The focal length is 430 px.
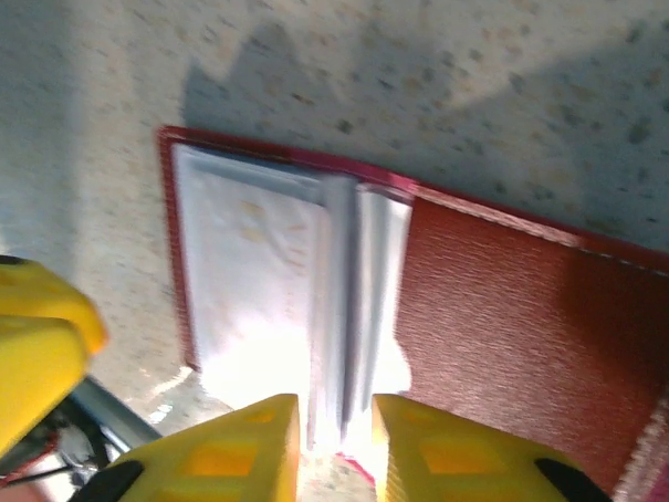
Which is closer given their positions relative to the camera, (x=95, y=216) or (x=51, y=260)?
(x=95, y=216)

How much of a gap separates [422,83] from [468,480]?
0.254 feet

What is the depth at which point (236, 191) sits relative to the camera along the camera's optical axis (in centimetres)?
12.4

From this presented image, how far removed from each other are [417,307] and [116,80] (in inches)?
5.68

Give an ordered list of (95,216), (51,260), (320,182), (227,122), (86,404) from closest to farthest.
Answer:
(320,182), (227,122), (95,216), (51,260), (86,404)

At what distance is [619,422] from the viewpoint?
0.091 metres

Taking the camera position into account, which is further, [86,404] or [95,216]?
[86,404]

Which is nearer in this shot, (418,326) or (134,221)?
(418,326)

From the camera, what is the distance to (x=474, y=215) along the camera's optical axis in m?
0.095

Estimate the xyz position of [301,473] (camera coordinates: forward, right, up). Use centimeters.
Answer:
(17.4, -1.4, -9.0)

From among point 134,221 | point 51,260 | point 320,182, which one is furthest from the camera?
point 51,260

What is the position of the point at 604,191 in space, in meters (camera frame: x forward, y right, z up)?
(0.081, 0.051, 0.011)

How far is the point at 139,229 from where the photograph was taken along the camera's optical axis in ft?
0.627

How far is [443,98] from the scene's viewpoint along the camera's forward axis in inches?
3.69

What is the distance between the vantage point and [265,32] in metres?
0.116

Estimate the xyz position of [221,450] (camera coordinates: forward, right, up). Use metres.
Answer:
(0.070, -0.018, -0.033)

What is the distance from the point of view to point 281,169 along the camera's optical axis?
0.369 ft

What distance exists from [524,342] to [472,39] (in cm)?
6.6

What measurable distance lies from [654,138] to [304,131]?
78 mm

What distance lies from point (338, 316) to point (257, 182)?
43mm

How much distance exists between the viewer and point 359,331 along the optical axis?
0.119m

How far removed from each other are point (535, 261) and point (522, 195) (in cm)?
1.4

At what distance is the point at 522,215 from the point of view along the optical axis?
9.0 cm
